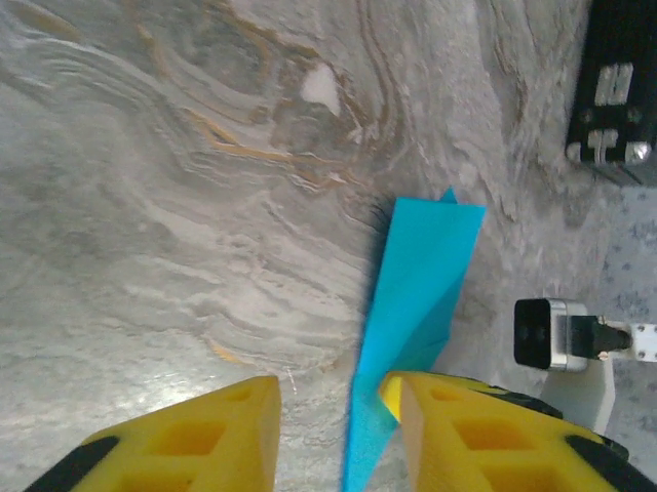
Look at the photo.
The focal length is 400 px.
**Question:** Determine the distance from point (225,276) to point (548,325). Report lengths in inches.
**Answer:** Roughly 7.2 inches.

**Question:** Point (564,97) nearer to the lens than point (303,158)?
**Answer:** No.

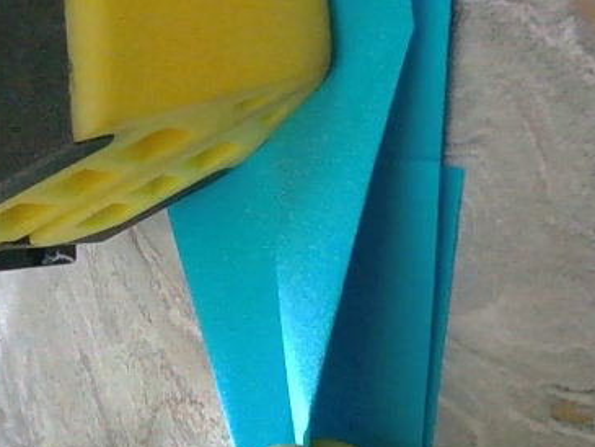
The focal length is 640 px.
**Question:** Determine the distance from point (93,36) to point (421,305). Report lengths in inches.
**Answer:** Roughly 2.1 inches.

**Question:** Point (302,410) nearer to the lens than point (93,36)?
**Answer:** No.

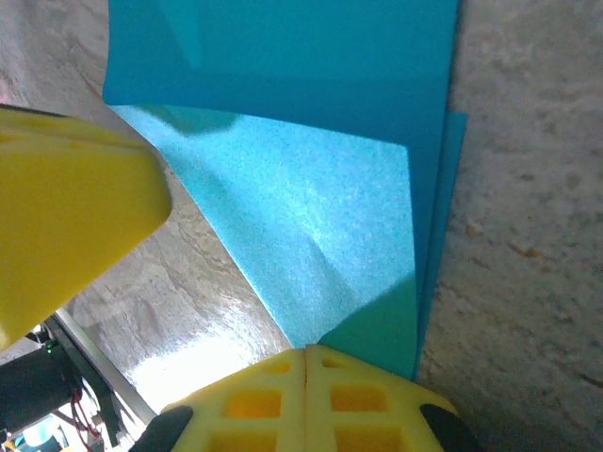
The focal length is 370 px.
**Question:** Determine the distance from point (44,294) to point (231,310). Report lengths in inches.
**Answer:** Roughly 2.4 inches.

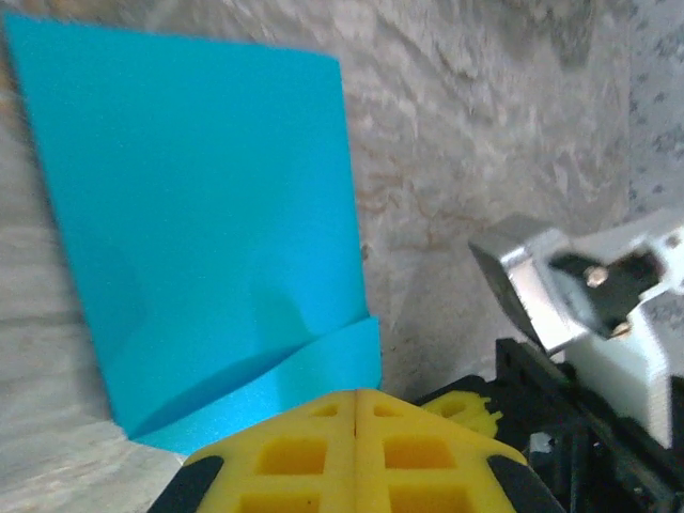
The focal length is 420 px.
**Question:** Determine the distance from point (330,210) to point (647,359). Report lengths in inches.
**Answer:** Roughly 4.5 inches.

